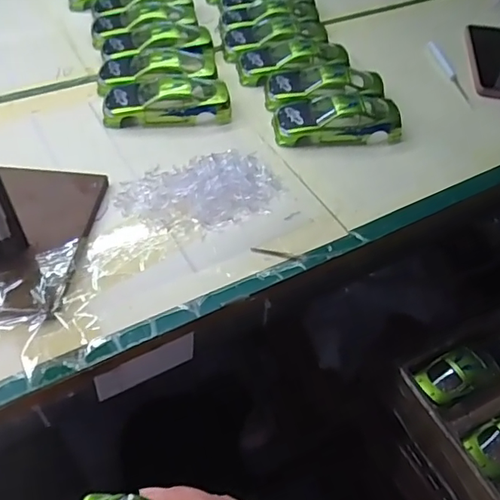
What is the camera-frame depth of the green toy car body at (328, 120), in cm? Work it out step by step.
Edges: (271, 123), (401, 118)
True span parallel to the image plane ≈ 13.5 cm
Span in pixels = √((401 - 271)² + (123 - 118)²) = 130 px
Focal length ≈ 520 px
Depth = focal length × true span / span in pixels = 520 × 13.5 / 130 = 54.0 cm
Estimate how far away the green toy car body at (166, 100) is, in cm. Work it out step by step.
Edges: (102, 104), (230, 99)
True span parallel to the image plane ≈ 13.4 cm
Span in pixels = √((230 - 102)² + (104 - 99)²) = 128 px
Depth = focal length × true span / span in pixels = 520 × 13.4 / 128 = 54.4 cm
